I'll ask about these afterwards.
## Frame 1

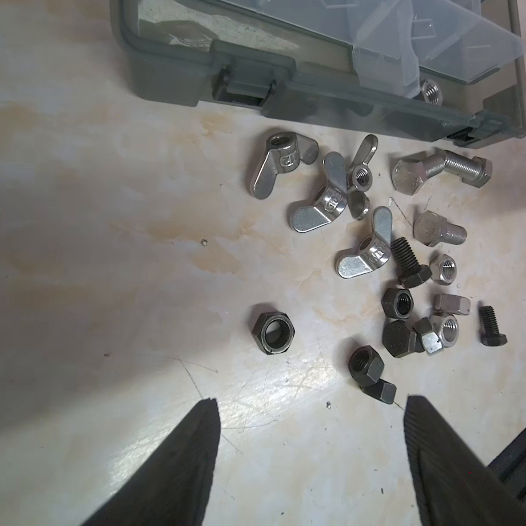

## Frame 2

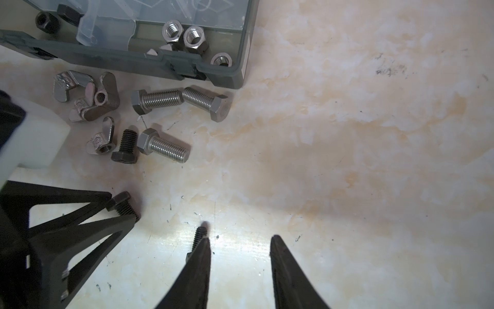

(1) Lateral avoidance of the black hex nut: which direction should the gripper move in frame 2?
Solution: right
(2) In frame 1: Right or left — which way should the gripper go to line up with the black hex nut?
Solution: right
